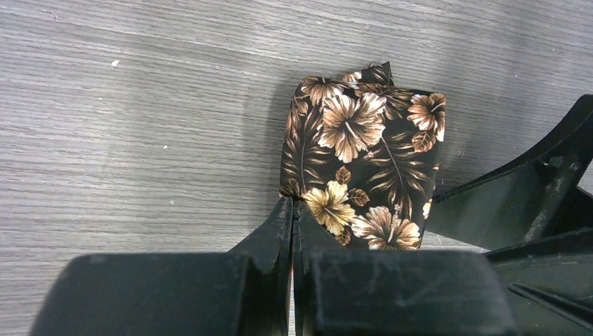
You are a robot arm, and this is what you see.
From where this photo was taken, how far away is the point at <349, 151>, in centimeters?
13.1
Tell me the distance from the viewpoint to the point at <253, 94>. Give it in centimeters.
16.2
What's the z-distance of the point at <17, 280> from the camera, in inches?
6.0
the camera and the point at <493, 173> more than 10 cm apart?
yes
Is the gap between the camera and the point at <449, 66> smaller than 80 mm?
no
